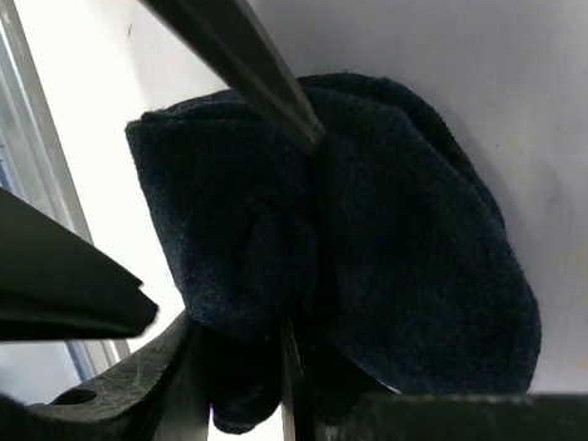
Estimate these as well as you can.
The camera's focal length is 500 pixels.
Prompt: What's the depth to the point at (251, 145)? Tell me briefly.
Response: The distance from the camera to the point at (251, 145) is 0.112m.

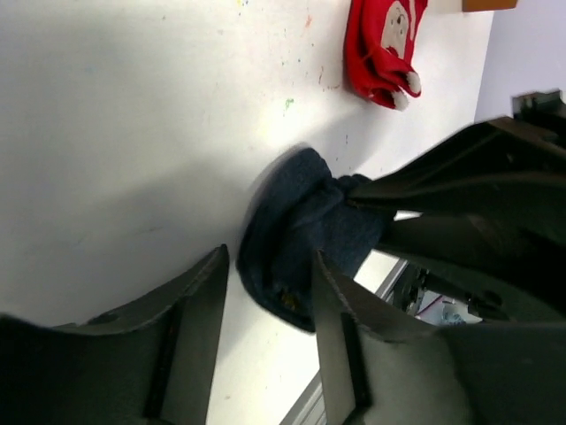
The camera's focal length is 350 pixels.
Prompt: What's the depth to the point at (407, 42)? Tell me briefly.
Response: The distance from the camera to the point at (407, 42) is 0.234m.

